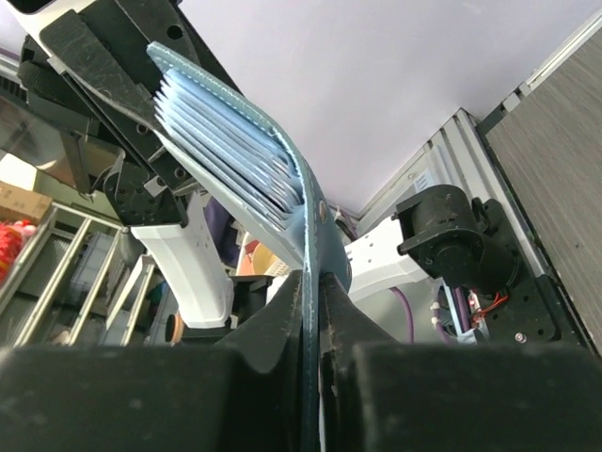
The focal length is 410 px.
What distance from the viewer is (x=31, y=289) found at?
11.362ft

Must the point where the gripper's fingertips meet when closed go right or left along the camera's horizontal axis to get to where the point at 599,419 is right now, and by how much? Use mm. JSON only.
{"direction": "right", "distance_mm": 19}

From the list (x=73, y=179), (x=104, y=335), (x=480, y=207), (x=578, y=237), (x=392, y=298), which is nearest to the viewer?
(x=578, y=237)

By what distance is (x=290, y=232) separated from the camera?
4.99 inches

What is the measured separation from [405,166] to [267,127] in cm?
64.7

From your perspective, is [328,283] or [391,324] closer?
[328,283]

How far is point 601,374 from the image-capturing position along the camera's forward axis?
3.2cm

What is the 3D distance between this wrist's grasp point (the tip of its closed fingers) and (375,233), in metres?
0.294

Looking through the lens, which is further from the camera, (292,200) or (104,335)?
(104,335)

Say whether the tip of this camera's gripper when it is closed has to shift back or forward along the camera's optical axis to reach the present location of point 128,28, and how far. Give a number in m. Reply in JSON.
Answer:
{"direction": "forward", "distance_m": 0.057}

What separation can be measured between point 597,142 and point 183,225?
0.433m

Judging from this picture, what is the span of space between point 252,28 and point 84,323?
3485mm

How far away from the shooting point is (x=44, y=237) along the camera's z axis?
3.638 m

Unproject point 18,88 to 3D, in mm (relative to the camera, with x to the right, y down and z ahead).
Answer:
(-420, -205, 621)

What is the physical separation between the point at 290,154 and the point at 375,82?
559 millimetres

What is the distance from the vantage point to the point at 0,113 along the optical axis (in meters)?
0.565

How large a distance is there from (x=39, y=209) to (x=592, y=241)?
13.391 feet

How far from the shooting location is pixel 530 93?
55.5 centimetres

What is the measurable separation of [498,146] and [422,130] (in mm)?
163

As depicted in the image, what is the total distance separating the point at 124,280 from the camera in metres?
0.682

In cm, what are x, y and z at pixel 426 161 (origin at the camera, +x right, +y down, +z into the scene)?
(21.3, -10.9, 68.0)

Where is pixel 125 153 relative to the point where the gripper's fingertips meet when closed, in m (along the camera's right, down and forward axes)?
(-0.137, -0.076, 0.168)

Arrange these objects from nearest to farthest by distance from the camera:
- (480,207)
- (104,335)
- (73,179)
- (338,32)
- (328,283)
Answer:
(328,283) → (480,207) → (338,32) → (73,179) → (104,335)

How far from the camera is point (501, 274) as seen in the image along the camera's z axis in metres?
0.417

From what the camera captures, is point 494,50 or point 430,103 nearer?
point 494,50

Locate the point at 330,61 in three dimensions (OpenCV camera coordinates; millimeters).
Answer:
(45, -245, 609)

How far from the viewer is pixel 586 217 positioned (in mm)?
395
